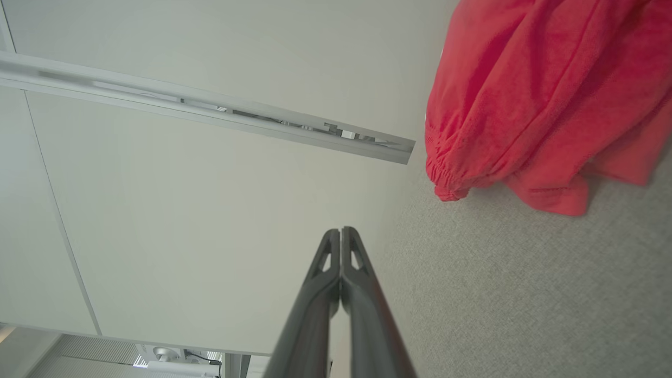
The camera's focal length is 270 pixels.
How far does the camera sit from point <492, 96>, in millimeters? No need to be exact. 172
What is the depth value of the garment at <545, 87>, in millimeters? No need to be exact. 151
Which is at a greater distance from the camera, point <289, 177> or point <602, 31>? point <289, 177>
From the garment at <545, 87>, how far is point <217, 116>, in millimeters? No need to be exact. 703
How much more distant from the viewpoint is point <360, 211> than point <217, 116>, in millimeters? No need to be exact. 133
